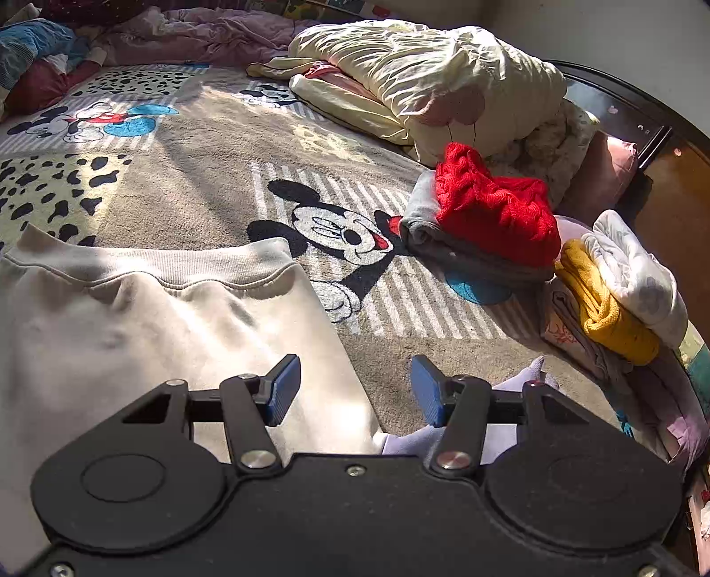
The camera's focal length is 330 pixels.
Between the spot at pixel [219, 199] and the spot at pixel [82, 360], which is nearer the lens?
spot at pixel [82, 360]
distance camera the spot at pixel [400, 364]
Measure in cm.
28.8
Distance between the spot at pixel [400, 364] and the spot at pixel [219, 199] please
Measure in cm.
27.1
